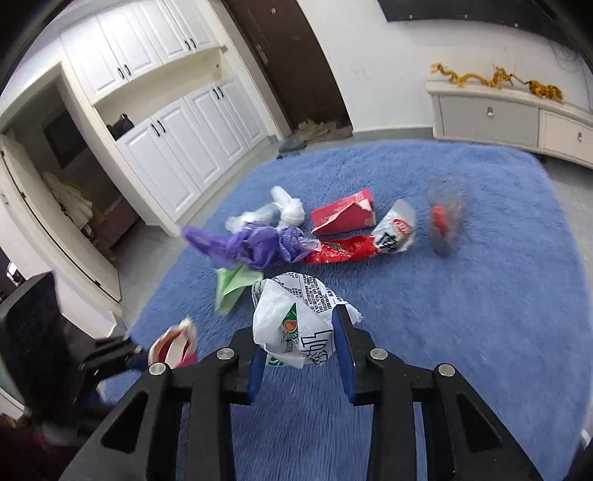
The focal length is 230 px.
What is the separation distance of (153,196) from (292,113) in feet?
5.64

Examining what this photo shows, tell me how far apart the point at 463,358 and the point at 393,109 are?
155.3cm

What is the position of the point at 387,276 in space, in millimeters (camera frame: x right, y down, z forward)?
(75, 22, 190)

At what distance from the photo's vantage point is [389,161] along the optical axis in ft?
1.00

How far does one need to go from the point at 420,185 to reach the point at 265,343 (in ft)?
0.83

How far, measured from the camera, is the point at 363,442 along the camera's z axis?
4.24 inches

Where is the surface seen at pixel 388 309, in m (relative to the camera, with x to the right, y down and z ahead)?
(0.070, 0.046, 0.169)

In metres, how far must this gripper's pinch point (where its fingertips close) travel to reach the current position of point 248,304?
0.12

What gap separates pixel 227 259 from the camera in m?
0.20

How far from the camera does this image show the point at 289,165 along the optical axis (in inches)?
17.12

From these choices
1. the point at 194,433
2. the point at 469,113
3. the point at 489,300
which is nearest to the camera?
the point at 194,433

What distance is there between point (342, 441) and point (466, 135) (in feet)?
4.31

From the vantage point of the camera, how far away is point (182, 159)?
1.62 meters

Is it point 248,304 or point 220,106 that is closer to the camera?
point 248,304

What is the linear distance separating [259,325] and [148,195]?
1.83 m

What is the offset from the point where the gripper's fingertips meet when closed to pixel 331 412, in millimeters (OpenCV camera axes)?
(20, 77, 2)

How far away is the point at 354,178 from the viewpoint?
1.018 ft

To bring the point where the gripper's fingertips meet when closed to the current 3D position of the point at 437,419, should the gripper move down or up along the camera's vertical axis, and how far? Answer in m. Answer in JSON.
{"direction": "down", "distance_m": 0.017}

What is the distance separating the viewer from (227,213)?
408 millimetres

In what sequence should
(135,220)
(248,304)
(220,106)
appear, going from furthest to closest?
(135,220), (220,106), (248,304)

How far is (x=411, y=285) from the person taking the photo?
174 millimetres

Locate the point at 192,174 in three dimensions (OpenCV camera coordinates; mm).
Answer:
(-940, -676, 1743)

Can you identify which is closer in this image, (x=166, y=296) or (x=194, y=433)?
(x=194, y=433)

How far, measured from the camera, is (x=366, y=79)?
1112 millimetres

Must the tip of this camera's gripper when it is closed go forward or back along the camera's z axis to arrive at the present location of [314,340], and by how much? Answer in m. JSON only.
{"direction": "back", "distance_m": 0.023}

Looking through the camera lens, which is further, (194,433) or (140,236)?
(140,236)

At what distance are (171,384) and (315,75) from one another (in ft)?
7.93
